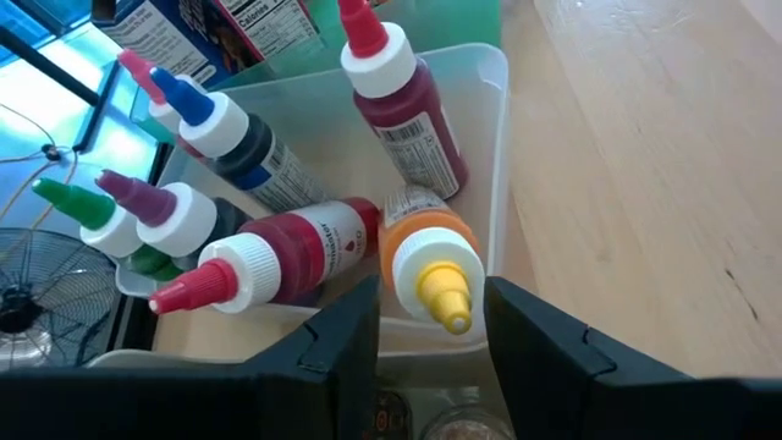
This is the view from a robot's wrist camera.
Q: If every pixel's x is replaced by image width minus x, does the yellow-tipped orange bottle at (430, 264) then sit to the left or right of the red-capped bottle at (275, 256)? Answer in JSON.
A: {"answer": "left"}
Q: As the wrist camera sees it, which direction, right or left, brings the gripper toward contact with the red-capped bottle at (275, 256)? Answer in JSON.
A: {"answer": "left"}
